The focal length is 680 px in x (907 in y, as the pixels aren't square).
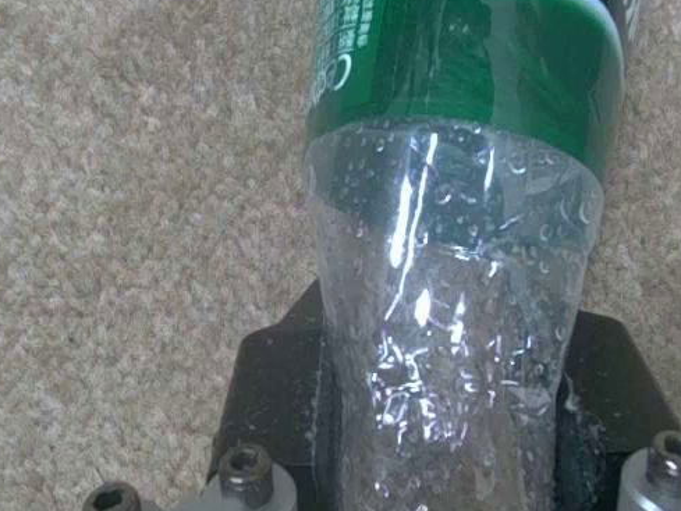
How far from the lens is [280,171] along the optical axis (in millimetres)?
163

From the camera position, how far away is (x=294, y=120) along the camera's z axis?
0.165 meters

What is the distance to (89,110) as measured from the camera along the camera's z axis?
163mm

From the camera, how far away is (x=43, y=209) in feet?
0.531

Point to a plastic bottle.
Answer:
(472, 91)
